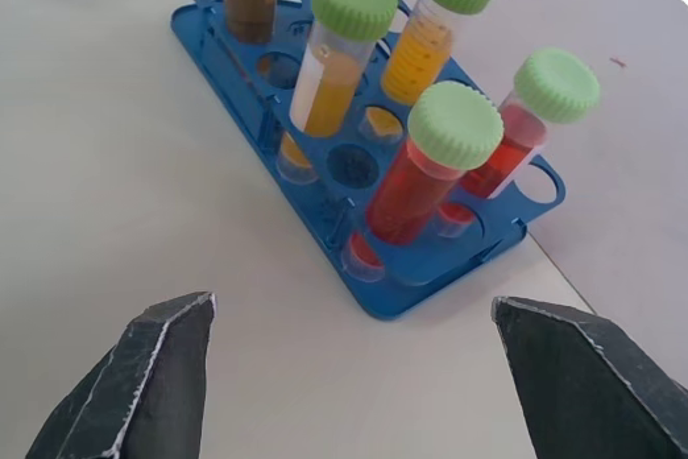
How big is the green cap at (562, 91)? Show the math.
Real size ≈ 3.4 cm
Edge pixels: (528, 58), (584, 113)
Size in pixels = √((584 - 528)² + (113 - 58)²) = 78 px
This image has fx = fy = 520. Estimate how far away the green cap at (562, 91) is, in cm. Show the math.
Distance = focal length · real size / size in pixels = 520 · 3.4 / 78 = 22.7 cm
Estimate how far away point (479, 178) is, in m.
0.260
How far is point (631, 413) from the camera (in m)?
0.064
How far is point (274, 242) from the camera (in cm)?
29.0
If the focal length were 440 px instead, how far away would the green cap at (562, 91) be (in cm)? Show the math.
Distance = focal length · real size / size in pixels = 440 · 3.4 / 78 = 19.2 cm
